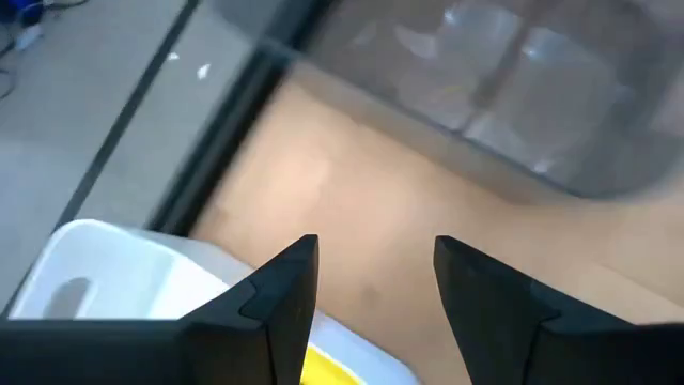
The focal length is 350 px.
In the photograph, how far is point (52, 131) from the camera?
42.12 inches

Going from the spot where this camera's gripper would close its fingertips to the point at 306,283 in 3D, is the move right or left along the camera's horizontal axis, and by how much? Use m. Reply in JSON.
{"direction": "left", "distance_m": 0.020}

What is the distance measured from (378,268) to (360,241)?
0.019 metres

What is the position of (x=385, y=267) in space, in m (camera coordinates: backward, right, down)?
(-0.196, 0.023, 0.041)

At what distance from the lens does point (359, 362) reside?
0.508ft

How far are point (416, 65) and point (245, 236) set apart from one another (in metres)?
0.151

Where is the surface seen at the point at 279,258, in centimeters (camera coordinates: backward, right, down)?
(-8.7, -1.6, 1.6)

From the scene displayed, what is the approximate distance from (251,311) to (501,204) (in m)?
0.160

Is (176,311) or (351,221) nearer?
(351,221)

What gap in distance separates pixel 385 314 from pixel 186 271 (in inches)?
5.30

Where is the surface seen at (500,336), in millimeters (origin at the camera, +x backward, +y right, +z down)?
(-69, 31, 28)

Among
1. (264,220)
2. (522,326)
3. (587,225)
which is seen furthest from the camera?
(264,220)

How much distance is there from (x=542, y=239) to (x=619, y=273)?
0.120ft

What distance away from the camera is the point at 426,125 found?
201 mm

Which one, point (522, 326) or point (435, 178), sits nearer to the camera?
point (522, 326)

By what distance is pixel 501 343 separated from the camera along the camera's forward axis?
69mm

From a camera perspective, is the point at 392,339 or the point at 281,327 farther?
the point at 392,339

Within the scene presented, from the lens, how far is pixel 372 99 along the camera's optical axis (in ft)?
0.701

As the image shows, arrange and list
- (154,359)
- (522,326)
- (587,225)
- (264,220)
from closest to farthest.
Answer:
(154,359) < (522,326) < (587,225) < (264,220)

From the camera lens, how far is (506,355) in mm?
68

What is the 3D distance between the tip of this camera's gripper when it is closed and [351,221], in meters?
0.097

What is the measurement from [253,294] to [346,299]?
0.456 ft

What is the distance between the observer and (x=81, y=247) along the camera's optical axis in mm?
167

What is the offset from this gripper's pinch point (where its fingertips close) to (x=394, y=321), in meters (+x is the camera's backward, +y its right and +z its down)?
(-0.081, 0.018, 0.050)

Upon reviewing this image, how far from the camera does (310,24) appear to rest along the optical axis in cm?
23.1

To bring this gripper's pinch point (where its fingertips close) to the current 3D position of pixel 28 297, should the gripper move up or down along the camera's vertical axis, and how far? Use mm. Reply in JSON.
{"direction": "down", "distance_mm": 29}

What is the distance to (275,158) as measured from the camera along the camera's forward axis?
0.741 feet
